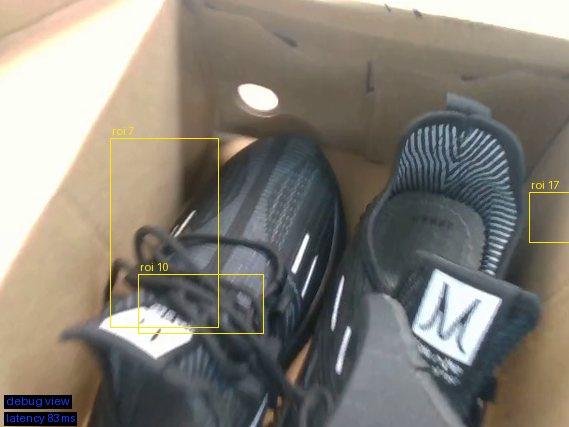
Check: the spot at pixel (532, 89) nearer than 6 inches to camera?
no

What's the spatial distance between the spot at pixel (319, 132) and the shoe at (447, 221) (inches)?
about 4.6 inches

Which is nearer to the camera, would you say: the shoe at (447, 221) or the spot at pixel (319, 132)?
the shoe at (447, 221)

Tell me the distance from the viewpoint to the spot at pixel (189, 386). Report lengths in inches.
about 8.2 inches

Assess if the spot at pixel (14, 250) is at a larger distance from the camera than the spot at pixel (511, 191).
no

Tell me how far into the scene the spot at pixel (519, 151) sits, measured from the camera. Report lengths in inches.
about 9.6 inches

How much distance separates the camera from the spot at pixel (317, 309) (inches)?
about 11.6 inches

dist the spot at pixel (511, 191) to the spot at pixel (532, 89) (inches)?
about 2.0 inches

